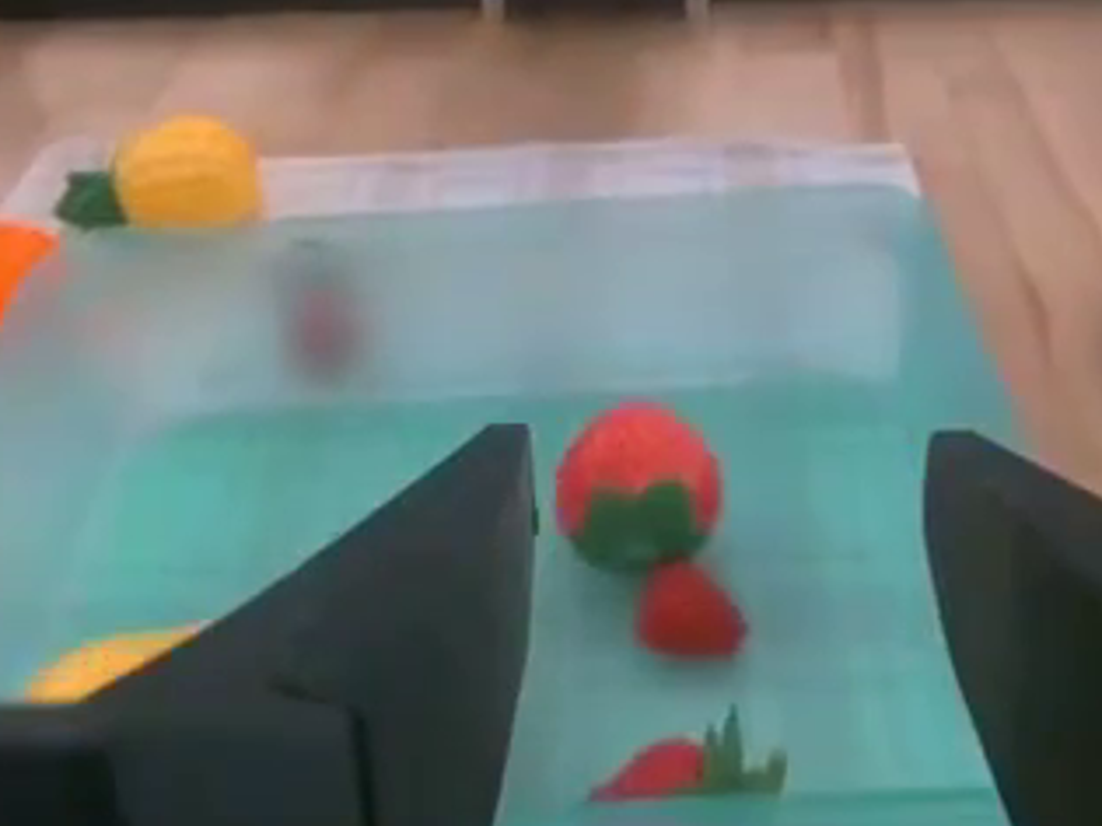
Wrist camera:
If someone wrongly assumed the strawberry at 683,617 and the lemon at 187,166 were equally far from the camera, would they overestimate or underestimate how big the strawberry at 683,617 is compared with the lemon? Return JSON. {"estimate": "overestimate"}
If paint floods the photo upward from the bottom, does the strawberry at 683,617 stay clear of it longer than the lemon? Return JSON. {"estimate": "no"}
If the lemon is handed over to where the strawberry at 683,617 sits, which way does it travel in the image, left or right? Return JSON. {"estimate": "right"}
In a left-to-right mirrored copy of this picture, which half holds the lemon: right or left? Return JSON. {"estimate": "right"}
